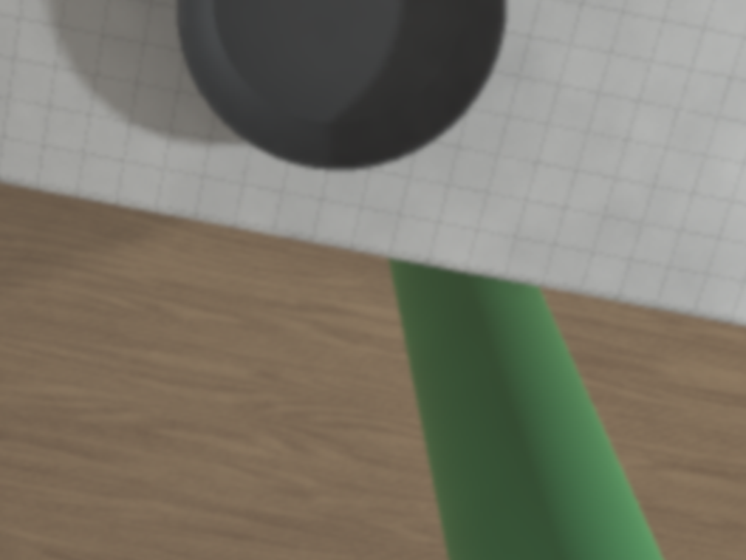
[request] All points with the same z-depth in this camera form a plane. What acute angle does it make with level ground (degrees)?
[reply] 22°
